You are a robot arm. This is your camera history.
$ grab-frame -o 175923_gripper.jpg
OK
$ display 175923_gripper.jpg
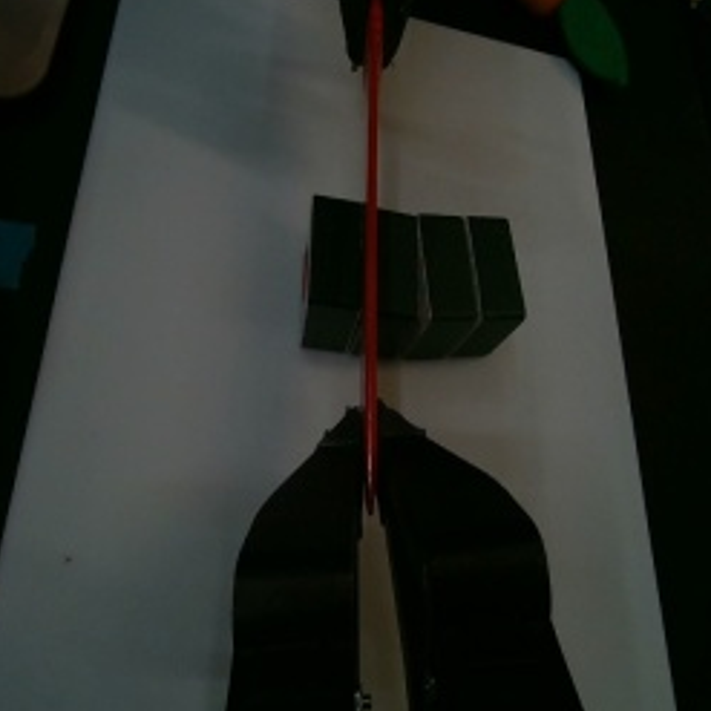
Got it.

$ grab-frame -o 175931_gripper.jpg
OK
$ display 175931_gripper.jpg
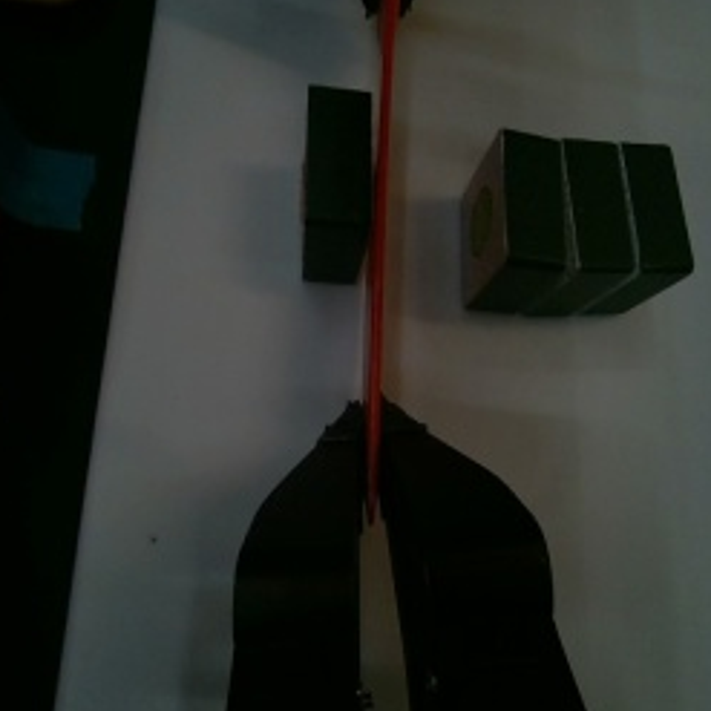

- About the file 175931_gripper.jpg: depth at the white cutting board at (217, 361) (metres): 0.152
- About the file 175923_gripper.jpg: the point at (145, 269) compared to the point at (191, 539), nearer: point at (191, 539)
